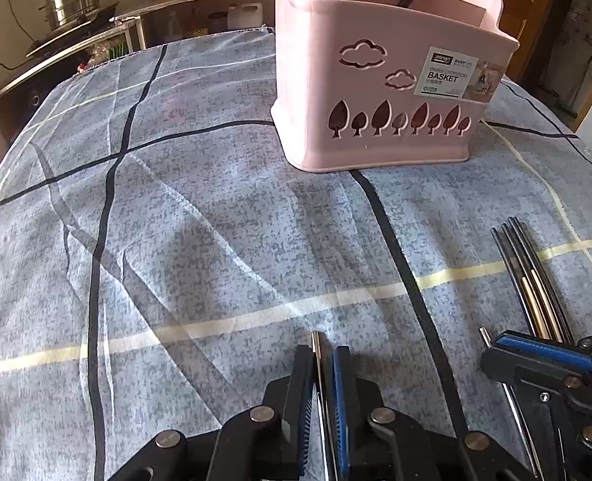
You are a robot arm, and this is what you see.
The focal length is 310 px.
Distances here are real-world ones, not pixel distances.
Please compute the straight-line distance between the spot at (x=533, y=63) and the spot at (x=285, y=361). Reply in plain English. Close to 3.428 m.
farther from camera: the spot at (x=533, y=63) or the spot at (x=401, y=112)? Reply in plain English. The more distant is the spot at (x=533, y=63).
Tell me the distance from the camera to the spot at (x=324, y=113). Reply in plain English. About 0.164 m from the camera.
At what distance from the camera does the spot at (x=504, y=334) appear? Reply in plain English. Its depth is about 0.115 m.
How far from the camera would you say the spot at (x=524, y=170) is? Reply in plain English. Somewhere near 0.207 m.
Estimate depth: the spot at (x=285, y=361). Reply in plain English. I'd estimate 0.119 m.
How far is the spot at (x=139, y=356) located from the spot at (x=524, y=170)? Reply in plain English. Best guess: 0.307 m.
